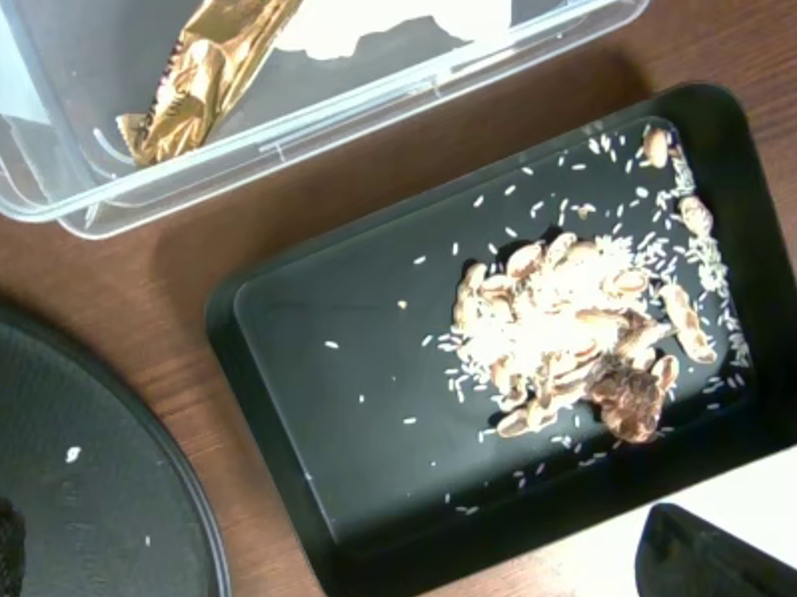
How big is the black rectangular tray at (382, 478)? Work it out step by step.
Physical size ≈ 27.3 cm
Edges: (267, 460), (783, 246)
Size in the image = √((783 - 267)² + (460 - 246)²) = 559 px
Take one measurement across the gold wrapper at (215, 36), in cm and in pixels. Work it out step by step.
Physical size ≈ 3.6 cm
Edges: (189, 18), (258, 67)
Size in the image = √((258 - 189)² + (67 - 18)²) = 85 px
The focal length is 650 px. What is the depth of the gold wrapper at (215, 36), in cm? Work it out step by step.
Depth = focal length × physical size / size in the image = 650 × 3.6 / 85 = 27.5 cm
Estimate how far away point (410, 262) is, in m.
0.341
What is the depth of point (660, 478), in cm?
33.3
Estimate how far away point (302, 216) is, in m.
0.339
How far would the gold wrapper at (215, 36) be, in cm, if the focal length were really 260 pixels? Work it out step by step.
Depth = focal length × physical size / size in the image = 260 × 3.6 / 85 = 11.0 cm
